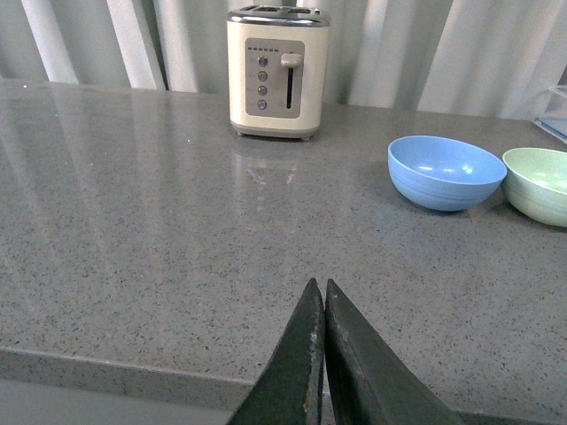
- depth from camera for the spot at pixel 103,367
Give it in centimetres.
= 23.7
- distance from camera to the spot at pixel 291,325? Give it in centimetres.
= 7.8
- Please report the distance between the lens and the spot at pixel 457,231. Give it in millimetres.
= 383
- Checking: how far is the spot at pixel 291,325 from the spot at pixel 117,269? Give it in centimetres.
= 27.8
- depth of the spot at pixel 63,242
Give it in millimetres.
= 342
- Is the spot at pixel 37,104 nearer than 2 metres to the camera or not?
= yes
